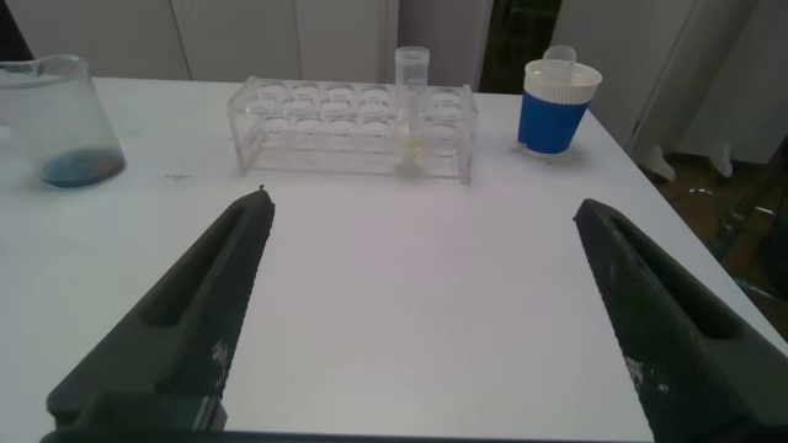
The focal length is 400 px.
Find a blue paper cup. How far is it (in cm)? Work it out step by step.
Position in the image: (557, 100)
Edge pixels: (522, 104), (583, 112)
Size in pixels = sqrt((583 - 522)^2 + (112 - 104)^2) = 62 px
Actual size ≈ 6.3 cm
Distance = focal length * actual size / size in pixels = 400 * 6.3 / 62 = 40.6 cm
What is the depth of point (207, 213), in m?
0.365
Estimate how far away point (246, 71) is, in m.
1.382
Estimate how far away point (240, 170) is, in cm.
42.2
